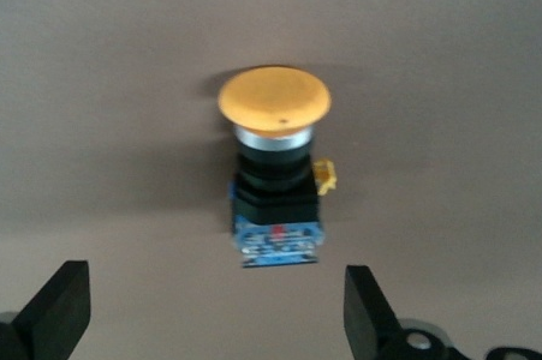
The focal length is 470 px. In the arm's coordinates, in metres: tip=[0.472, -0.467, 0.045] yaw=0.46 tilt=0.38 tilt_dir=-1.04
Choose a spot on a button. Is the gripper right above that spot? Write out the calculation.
Button: pixel (274, 172)
Going straight down, the gripper lands at: (219, 200)
Gap right in the image: about 0.022 m
Gap up in the image: about 0.034 m
Image right, in the arm's axes = (cos(yaw), sin(yaw)) = (cos(0.46), sin(0.46)) = (0.896, 0.444)
Image up, in the arm's axes = (-sin(yaw), cos(yaw)) = (-0.444, 0.896)
Move = gap right * image right + gap up * image up = 0.022 * (0.896, 0.444) + 0.034 * (-0.444, 0.896) = (0.005, 0.040) m
Target = tip + move = (0.472, -0.467) + (0.005, 0.040) = (0.477, -0.427) m
Length of the move = sqrt(0.005^2 + 0.040^2) = 0.040 m
Lined up (within 0.02 m)? 0.040 >= 0.02, so no
